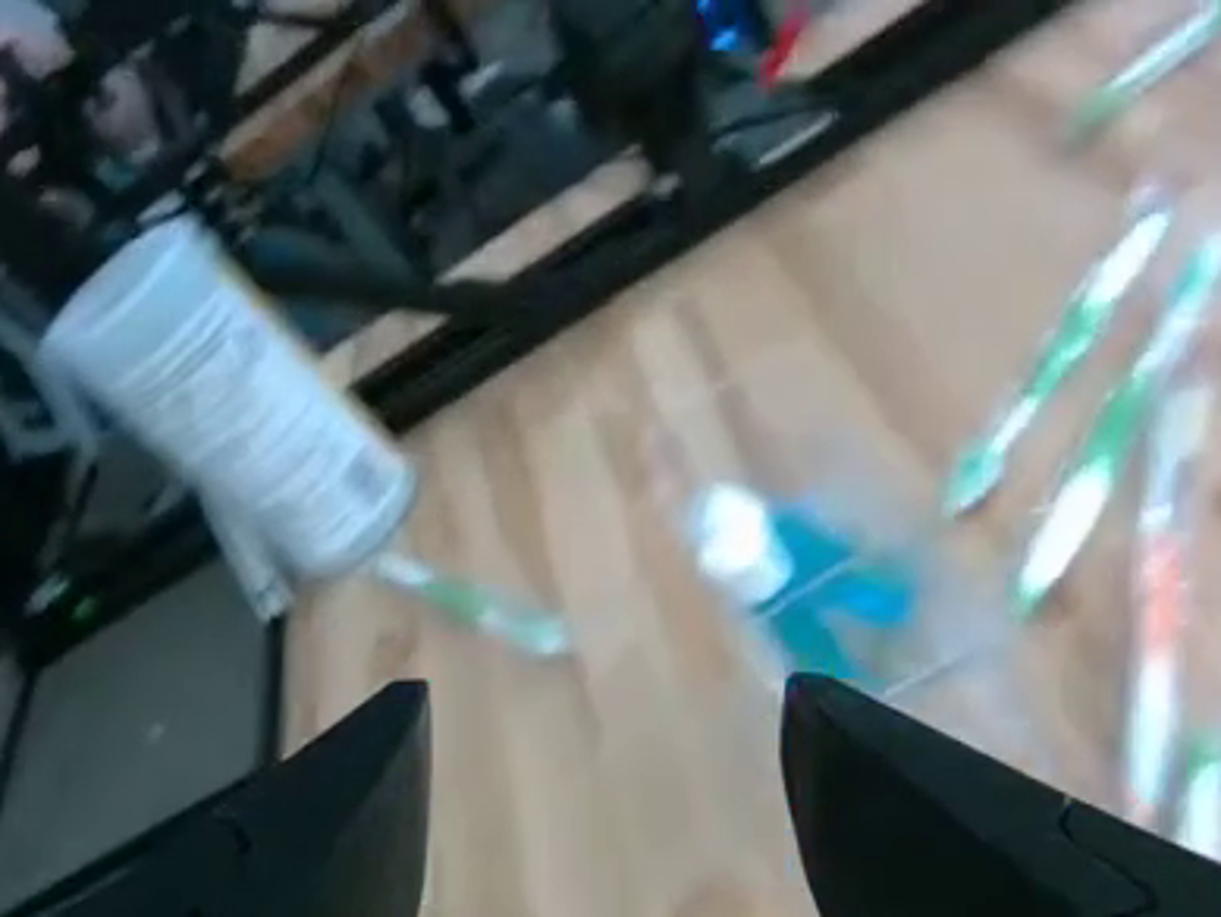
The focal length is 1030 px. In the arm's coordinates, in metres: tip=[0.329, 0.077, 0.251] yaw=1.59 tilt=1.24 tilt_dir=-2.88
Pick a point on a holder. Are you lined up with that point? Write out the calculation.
Holder: pixel (798, 566)
Spot straight below the gripper: below the picture
Gap right in the picture ≈ -0.024 m
Gap up in the picture ≈ 0.196 m
Picture right, in the arm's axes = (cos(yaw), sin(yaw)) = (cos(1.59), sin(1.59)) = (-0.019, 1.000)
Picture up, in the arm's axes = (-sin(yaw), cos(yaw)) = (-1.000, -0.019)
Move = gap right · picture right + gap up · picture up = -0.024 · (-0.019, 1.000) + 0.196 · (-1.000, -0.019) = (-0.196, -0.028) m
Goal = tip + move = (0.329, 0.077) + (-0.196, -0.028) = (0.133, 0.049) m
Length of the move = √((-0.196)² + (-0.028)²) = 0.198 m
Lined up (within 0.02 m)? 0.198 ≥ 0.02, so no
